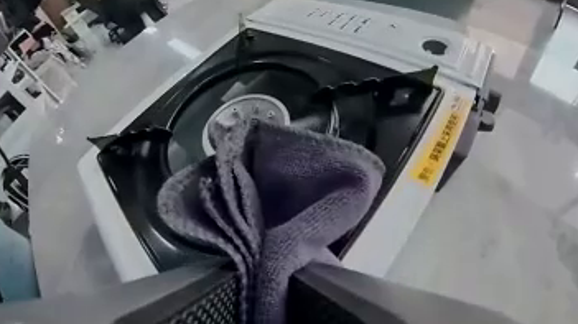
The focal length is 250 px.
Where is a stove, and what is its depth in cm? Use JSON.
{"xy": [387, 83], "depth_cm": 15.6}
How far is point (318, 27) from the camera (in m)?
0.231
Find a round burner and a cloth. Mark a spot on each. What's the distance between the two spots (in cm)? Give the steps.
Round burner: pixel (252, 107), depth ≈ 18.8 cm
Cloth: pixel (282, 191), depth ≈ 9.6 cm
Gap across the image ≈ 4.7 cm
Depth gap = 18.8 − 9.6 = 9.2 cm
Straight-line distance = √(gap across the image² + depth gap²) = √(4.7² + 9.2²) = 10.3 cm
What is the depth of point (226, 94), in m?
0.207
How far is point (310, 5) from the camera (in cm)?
26.2
